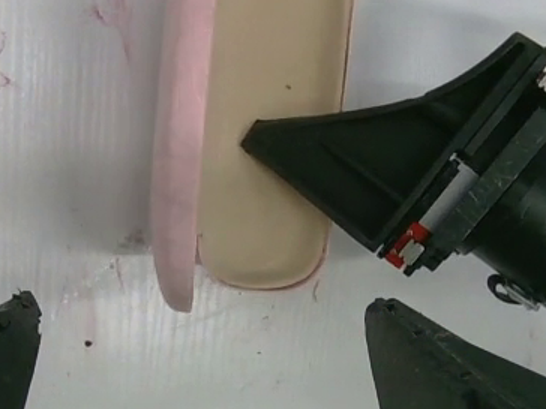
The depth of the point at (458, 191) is 233 mm.
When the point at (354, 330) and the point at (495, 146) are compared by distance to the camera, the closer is the point at (495, 146).
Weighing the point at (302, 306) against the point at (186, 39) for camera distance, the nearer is the point at (186, 39).
